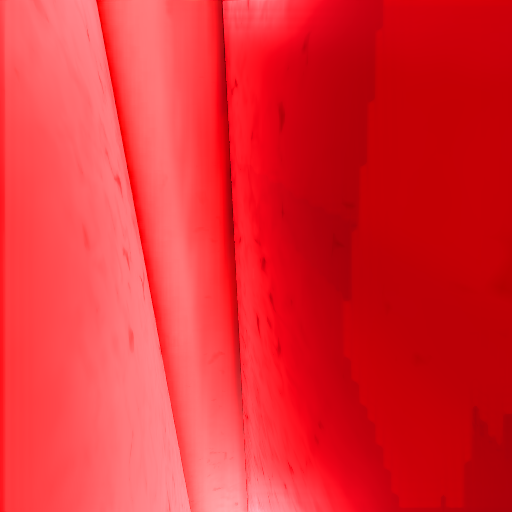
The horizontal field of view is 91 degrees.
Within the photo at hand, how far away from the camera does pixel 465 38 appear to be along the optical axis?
66mm

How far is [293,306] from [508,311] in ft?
0.44

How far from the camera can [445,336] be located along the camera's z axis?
0.267 feet

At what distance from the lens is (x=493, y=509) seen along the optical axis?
7.4cm

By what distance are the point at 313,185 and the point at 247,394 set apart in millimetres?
378

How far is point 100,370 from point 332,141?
0.512 feet

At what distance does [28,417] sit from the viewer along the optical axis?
0.07 m

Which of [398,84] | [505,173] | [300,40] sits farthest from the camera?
[300,40]

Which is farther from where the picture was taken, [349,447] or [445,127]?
[349,447]

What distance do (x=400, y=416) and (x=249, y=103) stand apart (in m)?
0.25

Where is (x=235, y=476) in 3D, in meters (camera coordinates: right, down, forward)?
(-0.043, 0.461, 0.528)

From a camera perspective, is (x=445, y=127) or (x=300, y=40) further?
(x=300, y=40)

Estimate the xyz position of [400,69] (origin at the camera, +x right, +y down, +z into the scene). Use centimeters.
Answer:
(4.8, -6.2, 8.4)

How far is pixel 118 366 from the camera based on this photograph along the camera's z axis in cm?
15.0

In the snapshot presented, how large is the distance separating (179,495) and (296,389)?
0.32 m

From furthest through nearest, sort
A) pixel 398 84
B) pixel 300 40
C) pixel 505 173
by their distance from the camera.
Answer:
pixel 300 40 → pixel 398 84 → pixel 505 173

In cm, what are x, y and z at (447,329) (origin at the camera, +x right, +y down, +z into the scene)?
(6.1, 2.3, 8.1)

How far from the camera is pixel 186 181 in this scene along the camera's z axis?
312mm

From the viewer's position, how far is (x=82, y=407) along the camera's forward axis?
0.10 metres

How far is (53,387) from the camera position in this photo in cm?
7.8

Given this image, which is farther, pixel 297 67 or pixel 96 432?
pixel 297 67

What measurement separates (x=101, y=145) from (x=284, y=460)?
33.5 cm

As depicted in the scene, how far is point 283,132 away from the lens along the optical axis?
0.17m
